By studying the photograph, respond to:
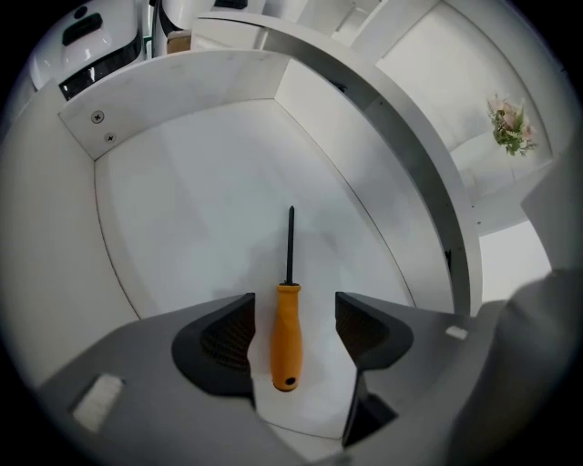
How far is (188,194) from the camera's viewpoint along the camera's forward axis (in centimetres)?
10.8

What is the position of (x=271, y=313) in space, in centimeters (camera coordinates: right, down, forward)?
(-1.9, 7.6, 11.3)

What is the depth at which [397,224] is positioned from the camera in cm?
17.2

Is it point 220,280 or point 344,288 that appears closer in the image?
point 220,280

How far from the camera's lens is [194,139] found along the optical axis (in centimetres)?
12.0

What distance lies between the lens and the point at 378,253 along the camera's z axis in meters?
0.189

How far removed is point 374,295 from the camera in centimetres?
16.6

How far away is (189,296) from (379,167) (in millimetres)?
247

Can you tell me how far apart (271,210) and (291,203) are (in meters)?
0.026

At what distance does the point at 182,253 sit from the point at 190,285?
0.028 m

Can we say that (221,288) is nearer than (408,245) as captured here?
Yes

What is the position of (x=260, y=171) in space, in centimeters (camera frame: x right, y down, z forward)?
(-3.7, -6.6, 14.4)

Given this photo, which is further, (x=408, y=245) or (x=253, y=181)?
(x=408, y=245)

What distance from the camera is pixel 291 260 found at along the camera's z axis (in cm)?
13.0

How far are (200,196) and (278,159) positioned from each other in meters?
0.098

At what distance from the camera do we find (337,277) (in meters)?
0.149

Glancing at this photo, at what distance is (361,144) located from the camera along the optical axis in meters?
0.152

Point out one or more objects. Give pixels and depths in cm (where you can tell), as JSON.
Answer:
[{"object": "open drawer", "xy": [182, 218], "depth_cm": 10.2}, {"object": "screwdriver", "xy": [285, 337]}]
